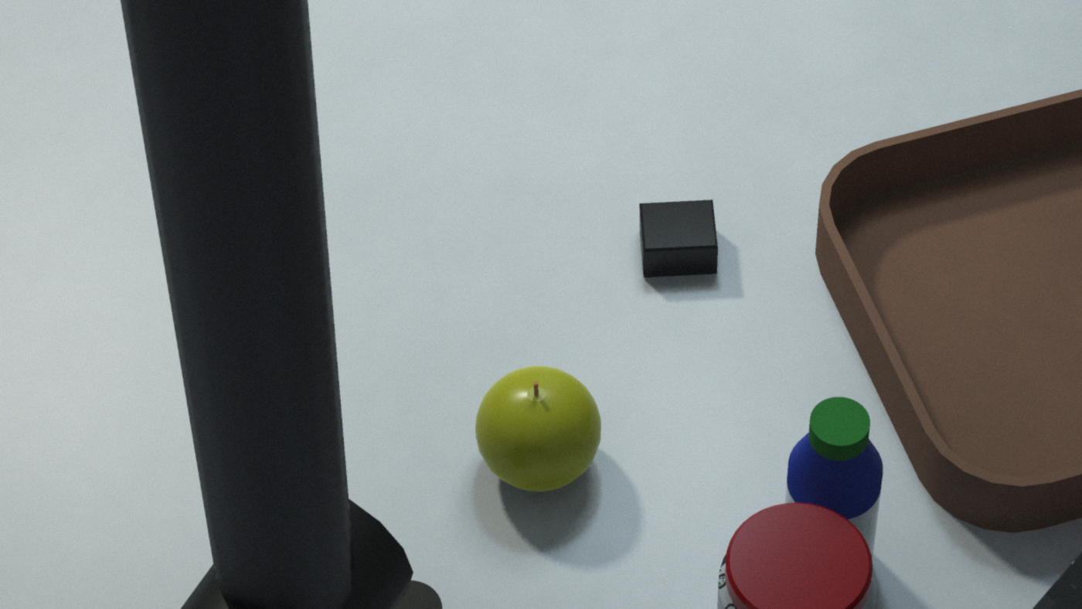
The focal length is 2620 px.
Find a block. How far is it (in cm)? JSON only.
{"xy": [678, 238], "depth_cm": 151.3}
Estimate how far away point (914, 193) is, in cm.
155.9
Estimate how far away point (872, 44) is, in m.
1.640
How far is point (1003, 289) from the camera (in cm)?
151.2
